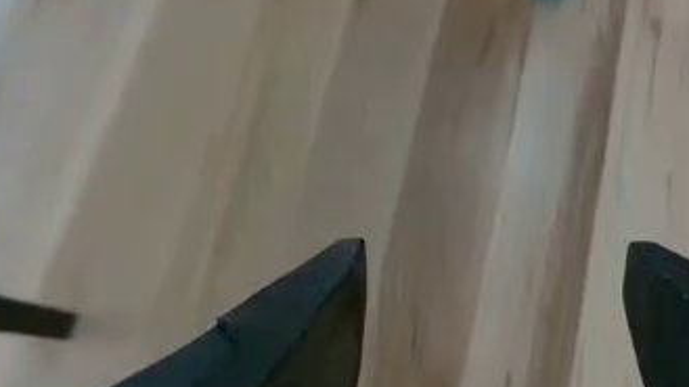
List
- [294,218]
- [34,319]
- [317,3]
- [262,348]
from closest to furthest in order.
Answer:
1. [262,348]
2. [34,319]
3. [294,218]
4. [317,3]

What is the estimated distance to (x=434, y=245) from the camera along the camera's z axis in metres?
0.293

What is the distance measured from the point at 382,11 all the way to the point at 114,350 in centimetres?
18.8

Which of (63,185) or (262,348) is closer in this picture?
(262,348)

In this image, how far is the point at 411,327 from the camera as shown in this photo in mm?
286

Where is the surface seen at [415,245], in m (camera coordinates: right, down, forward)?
(0.031, 0.022, 0.294)

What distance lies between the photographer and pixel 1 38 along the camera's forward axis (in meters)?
0.334

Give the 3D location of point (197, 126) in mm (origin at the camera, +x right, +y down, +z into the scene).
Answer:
(-64, -30, 316)

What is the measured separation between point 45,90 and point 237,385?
0.973 feet

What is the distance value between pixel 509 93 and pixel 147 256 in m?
0.174

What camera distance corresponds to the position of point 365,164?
305 mm

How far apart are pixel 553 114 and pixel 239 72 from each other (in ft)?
0.479

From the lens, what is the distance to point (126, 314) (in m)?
0.298

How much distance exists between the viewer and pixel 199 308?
0.973 feet

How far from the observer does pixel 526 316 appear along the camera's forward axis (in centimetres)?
28.3

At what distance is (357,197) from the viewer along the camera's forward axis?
11.88 inches

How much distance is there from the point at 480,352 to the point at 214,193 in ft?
0.437

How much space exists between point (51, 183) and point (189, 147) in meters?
0.060

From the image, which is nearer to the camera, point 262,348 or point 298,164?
point 262,348

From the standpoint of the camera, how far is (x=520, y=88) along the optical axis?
306mm

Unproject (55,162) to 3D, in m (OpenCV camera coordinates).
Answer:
(-0.124, -0.014, 0.317)

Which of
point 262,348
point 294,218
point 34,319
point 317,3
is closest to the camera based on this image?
point 262,348

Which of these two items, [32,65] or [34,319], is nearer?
[34,319]
